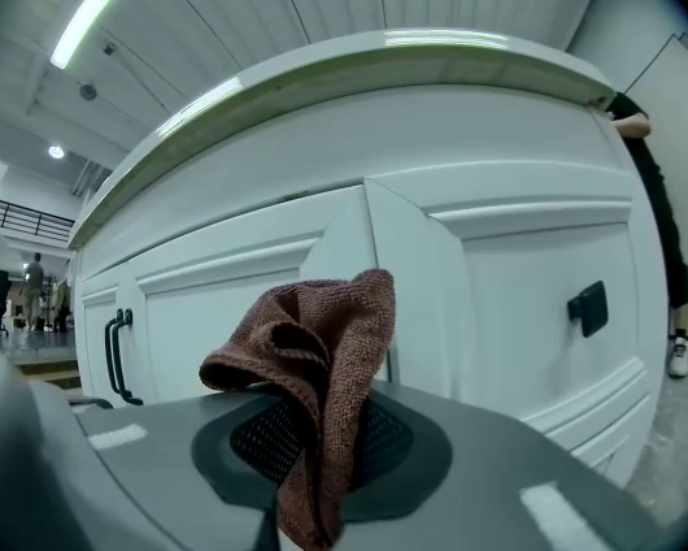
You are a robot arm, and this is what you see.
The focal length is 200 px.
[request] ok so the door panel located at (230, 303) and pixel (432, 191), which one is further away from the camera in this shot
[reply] It would be the door panel located at (230, 303).
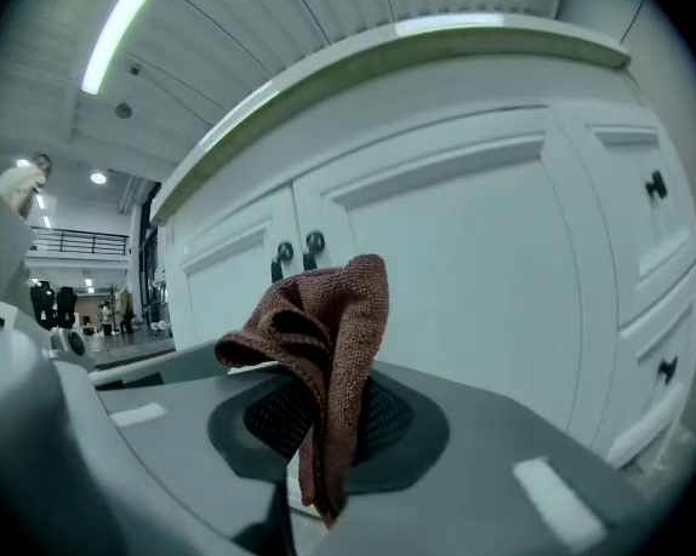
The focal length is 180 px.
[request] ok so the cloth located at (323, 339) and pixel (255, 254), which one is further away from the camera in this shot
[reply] It would be pixel (255, 254).
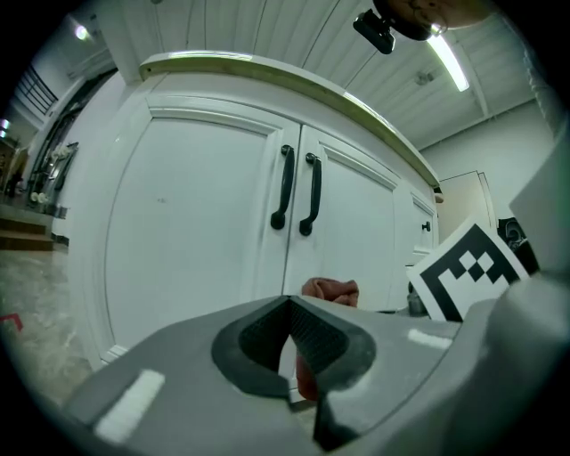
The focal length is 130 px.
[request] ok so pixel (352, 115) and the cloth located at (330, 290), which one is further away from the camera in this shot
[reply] It would be pixel (352, 115).
